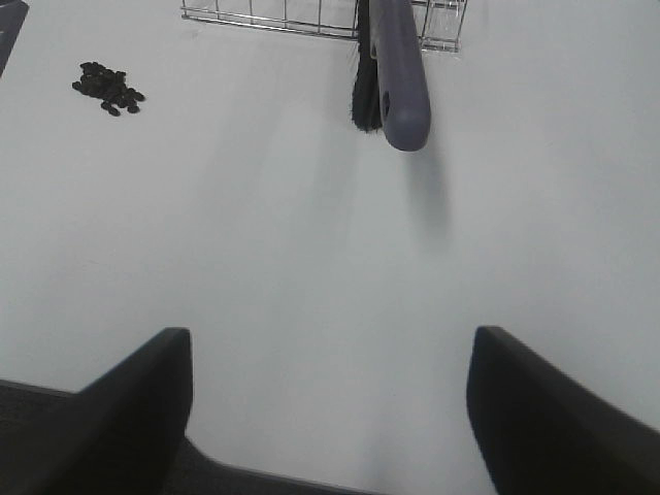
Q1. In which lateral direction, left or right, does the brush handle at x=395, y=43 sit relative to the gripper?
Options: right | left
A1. right

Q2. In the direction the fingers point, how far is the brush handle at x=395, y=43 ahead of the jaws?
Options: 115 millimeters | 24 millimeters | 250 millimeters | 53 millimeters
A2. 250 millimeters

